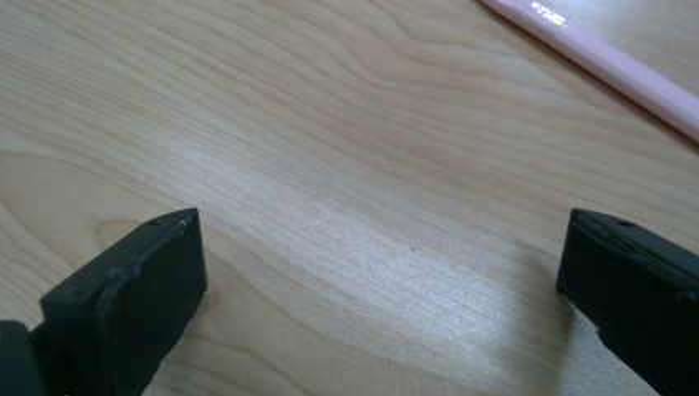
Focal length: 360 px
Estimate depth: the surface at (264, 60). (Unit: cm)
~13.8 centimetres
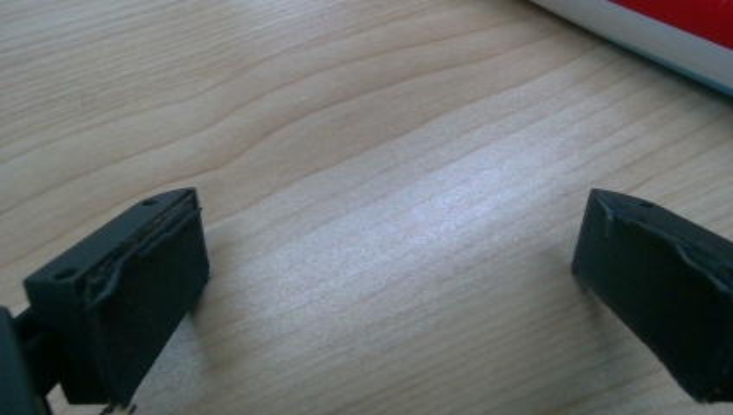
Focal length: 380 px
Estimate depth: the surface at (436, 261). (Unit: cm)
~10.1 centimetres
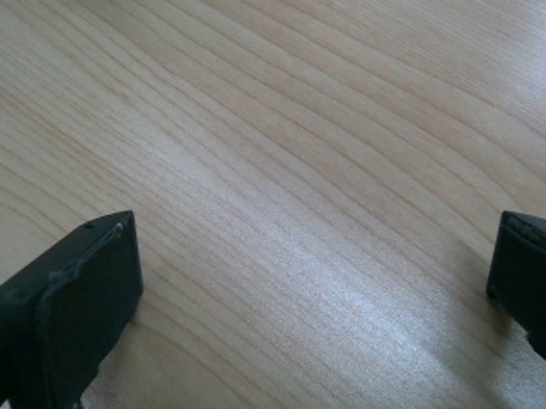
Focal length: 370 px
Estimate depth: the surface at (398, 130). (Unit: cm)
~12.1 centimetres
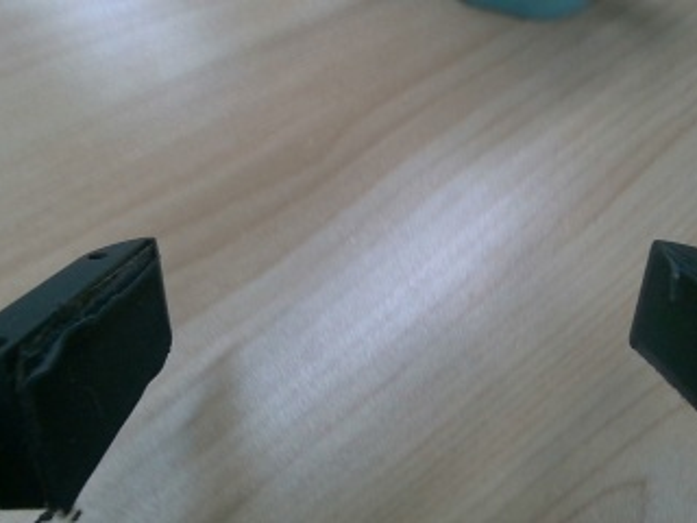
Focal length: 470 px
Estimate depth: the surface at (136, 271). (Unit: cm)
~8.4 centimetres
